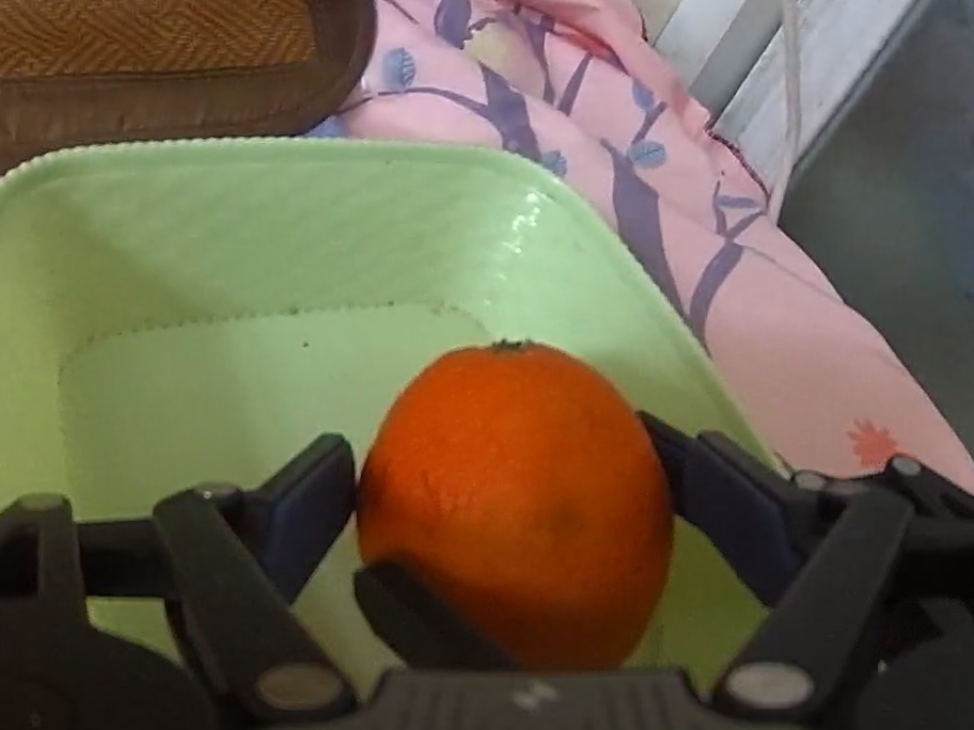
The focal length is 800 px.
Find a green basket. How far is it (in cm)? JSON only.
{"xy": [168, 313], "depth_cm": 20.4}
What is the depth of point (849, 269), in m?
0.47
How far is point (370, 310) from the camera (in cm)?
24.0
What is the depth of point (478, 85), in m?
0.34
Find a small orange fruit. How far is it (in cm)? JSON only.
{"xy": [512, 476], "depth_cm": 11.9}
